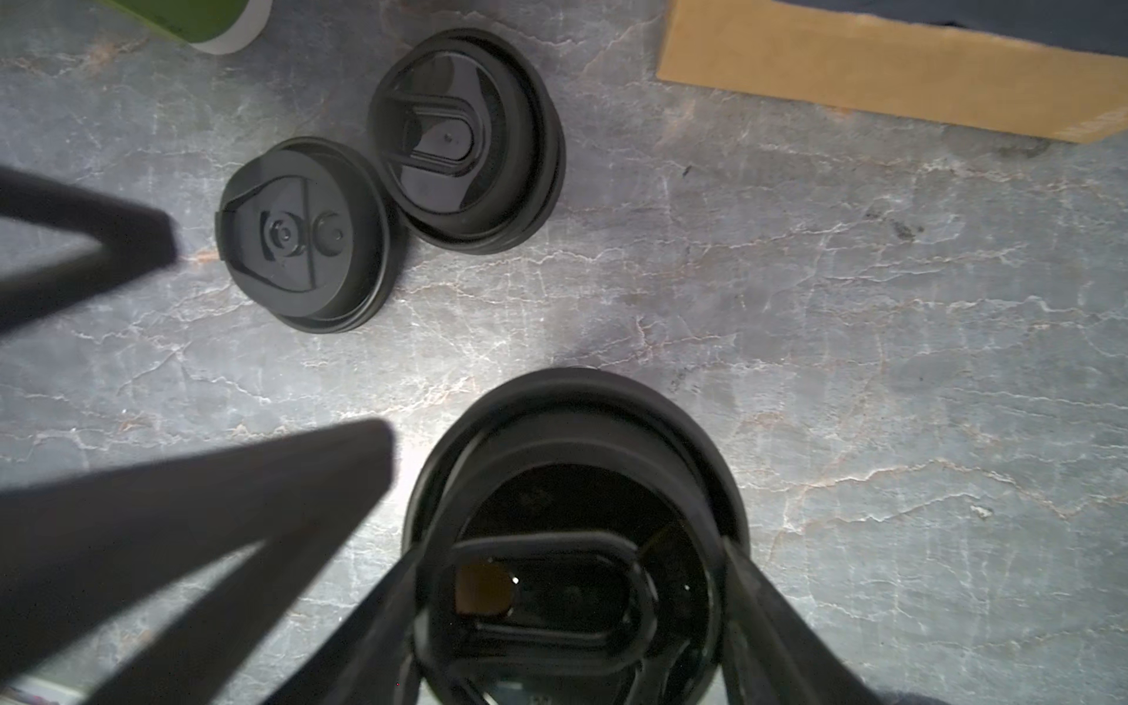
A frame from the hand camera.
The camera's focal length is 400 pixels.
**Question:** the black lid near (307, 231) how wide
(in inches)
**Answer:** 3.2

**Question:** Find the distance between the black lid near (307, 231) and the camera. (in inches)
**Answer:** 7.2

